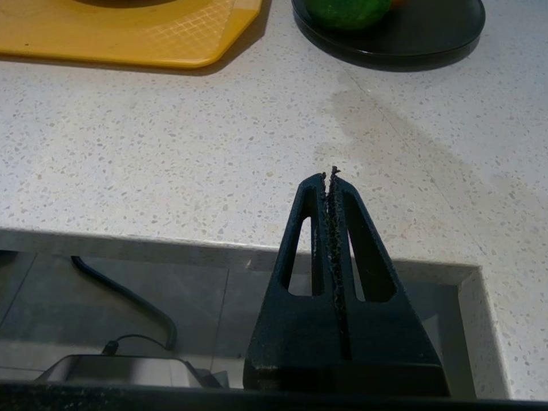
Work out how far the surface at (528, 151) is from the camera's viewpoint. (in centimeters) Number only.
29.2
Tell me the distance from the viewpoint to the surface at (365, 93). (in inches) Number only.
12.8
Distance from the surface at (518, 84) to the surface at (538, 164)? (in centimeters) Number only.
9.9
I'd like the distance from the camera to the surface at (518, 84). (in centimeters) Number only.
33.7
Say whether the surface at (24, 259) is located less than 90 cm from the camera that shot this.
No
